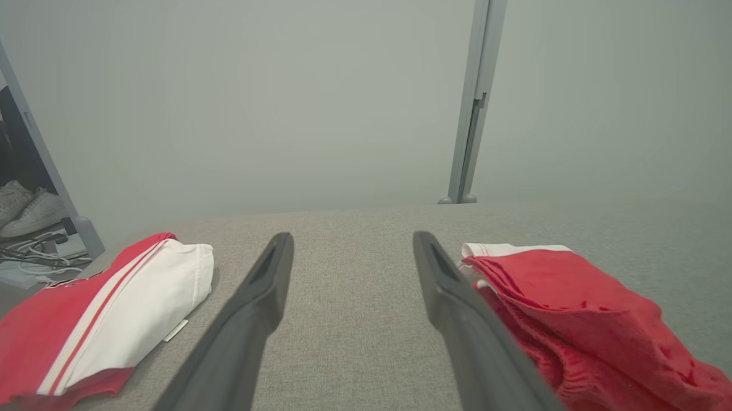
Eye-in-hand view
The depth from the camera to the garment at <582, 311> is 17 cm.
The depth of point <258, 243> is 40 cm.
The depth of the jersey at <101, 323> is 23 cm.
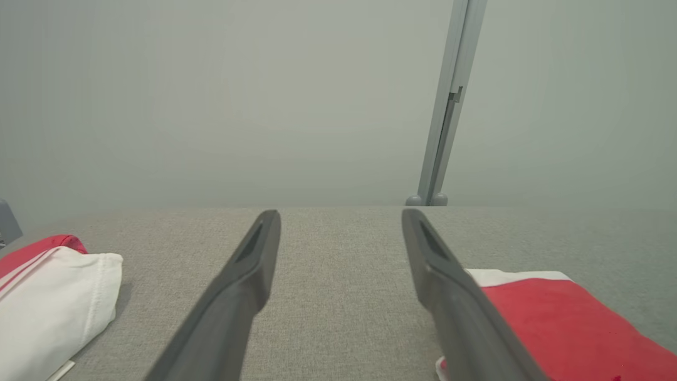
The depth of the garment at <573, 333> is 18 cm.
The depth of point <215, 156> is 68 cm.
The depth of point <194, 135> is 65 cm.
